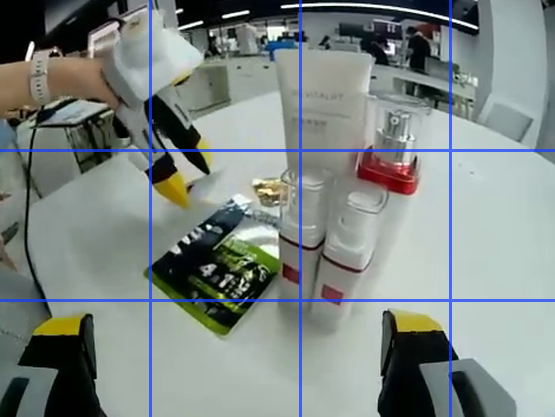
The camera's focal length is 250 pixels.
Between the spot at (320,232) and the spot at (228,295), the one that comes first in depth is the spot at (320,232).
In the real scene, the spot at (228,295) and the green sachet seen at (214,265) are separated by 4.0 cm, point to point.
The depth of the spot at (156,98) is 23.4 cm.
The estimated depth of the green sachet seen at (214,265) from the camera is 23.7 cm.
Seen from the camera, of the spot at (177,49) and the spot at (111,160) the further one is the spot at (111,160).
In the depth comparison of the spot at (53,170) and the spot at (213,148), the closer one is the spot at (213,148).
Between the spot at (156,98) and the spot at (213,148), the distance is 24.7 cm.
